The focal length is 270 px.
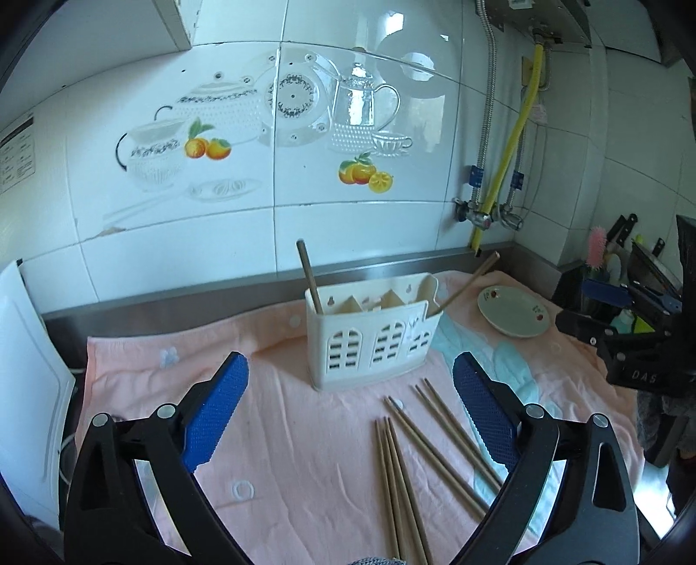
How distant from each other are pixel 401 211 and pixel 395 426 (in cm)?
35.7

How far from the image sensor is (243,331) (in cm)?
39.1

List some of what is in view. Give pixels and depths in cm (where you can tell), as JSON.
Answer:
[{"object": "white appliance", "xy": [26, 370]}, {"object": "small floral plate", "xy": [513, 311], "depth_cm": 54.7}, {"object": "pink brush", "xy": [596, 248]}, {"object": "white plastic utensil holder", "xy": [370, 334], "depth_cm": 32.7}, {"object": "pink towel", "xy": [270, 434], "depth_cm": 29.2}]

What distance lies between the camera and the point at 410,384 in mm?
387

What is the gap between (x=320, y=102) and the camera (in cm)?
31.7

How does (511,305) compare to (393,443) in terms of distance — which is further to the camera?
(511,305)

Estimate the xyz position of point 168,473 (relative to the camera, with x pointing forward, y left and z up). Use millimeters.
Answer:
(40, 44, -47)

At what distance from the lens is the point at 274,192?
1.184 feet

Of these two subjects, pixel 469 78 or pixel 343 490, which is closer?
pixel 343 490

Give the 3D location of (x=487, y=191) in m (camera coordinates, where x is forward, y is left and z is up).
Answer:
(0.534, -0.314, 0.207)

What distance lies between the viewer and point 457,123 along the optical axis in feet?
1.375

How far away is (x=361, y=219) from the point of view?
0.444m

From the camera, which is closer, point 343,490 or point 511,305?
point 343,490

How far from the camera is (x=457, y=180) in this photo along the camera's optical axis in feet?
1.598

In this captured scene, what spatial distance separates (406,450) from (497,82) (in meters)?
0.704

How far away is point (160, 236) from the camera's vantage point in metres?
0.312

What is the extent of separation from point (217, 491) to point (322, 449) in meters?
0.145

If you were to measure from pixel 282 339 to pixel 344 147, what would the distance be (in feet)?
1.062
